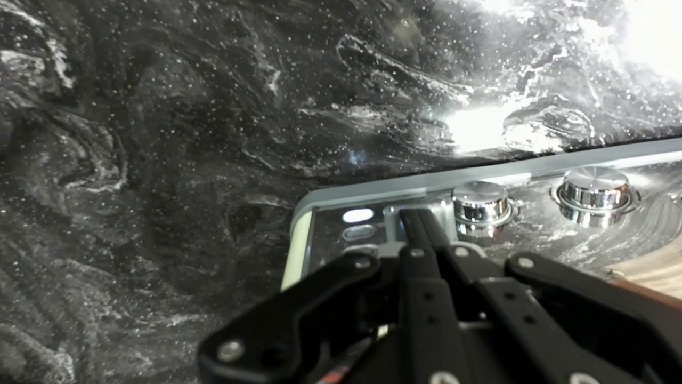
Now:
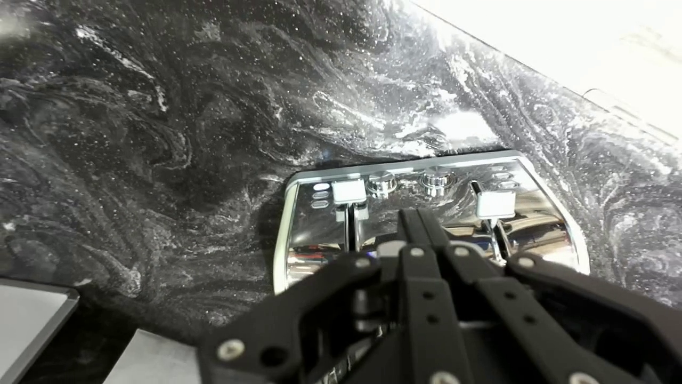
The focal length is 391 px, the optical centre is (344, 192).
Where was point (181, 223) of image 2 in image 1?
[124, 280]
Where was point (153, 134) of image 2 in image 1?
[56, 131]
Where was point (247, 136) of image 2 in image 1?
[220, 128]
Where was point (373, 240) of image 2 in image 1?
hidden
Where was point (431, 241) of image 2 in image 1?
on the gripper
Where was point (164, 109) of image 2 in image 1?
[69, 83]
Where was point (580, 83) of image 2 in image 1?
out of view
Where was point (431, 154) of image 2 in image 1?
[556, 148]
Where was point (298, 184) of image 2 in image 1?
[314, 211]
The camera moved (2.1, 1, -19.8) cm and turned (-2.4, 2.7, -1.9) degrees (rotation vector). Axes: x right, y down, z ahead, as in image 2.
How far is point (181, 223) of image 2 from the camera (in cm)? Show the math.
Match in image 1: (124, 280)
Lens distortion: small
Corrected for the turn = (124, 280) rotated by (2.4, -2.7, 1.9) degrees = (98, 257)
Disparity in x = 98 - 181 = -83 px
Pixels from centre = 98 - 344 = -246 px
Depth = (focal length * move right - pixels from centre * move ahead) / disparity = (391 * 2.1 - (-246) * (-19.8)) / (-83) = (821.1 - 4870.8) / (-83) = -4049.7 / (-83) = 48.8 cm
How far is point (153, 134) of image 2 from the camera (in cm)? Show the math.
Match in image 1: (56, 131)
Lens distortion: small
Corrected for the turn = (56, 131) rotated by (2.4, -2.7, 1.9) degrees = (27, 101)
Disparity in x = 27 - 153 = -126 px
Pixels from centre = 27 - 344 = -317 px
Depth = (focal length * move right - pixels from centre * move ahead) / disparity = (391 * 2.1 - (-317) * (-19.8)) / (-126) = (821.1 - 6276.6) / (-126) = -5455.5 / (-126) = 43.3 cm
